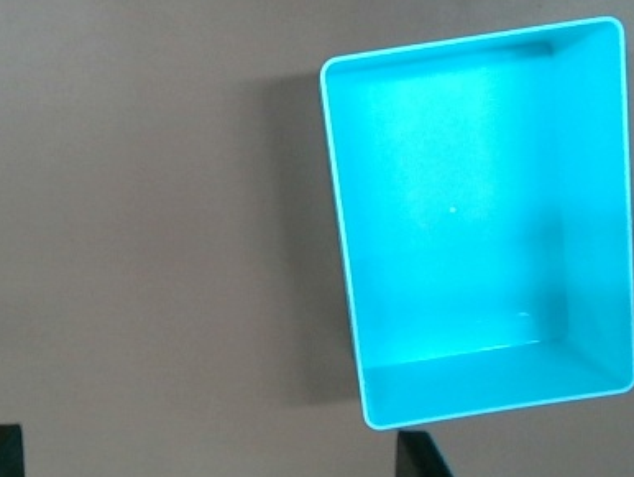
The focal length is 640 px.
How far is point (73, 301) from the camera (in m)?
0.636
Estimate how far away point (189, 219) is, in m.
0.623
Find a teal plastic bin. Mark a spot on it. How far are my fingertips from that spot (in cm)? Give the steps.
Where the fingertips would meet: pixel (214, 443), depth ≈ 16.4 cm
Teal plastic bin: pixel (598, 211), depth ≈ 55.0 cm
Ahead = object depth - fingertip depth = 55.0 - 16.4 = 38.6 cm
Right of the fingertips ≈ 30.8 cm
Down from the fingertips ≈ -6.0 cm
Total distance = √(ahead² + right² + down²) = √(38.6² + 30.8² + (-6.0)²) = 49.7 cm
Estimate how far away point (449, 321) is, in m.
0.639
